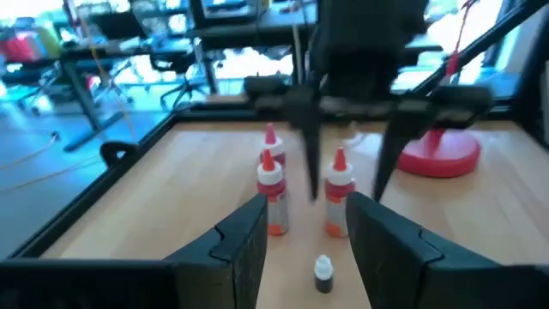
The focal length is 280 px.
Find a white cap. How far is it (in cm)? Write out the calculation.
Pixel: (322, 264)
Opposite edges: (323, 254), (323, 280)
Size in pixels = 280 - 254 = 26 px
True size ≈ 2.6 cm
Distance = focal length × true size / size in pixels = 280 × 2.6 / 26 = 28.0 cm
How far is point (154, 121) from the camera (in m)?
2.83
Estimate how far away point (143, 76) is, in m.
3.56
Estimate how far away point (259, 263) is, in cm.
8.3
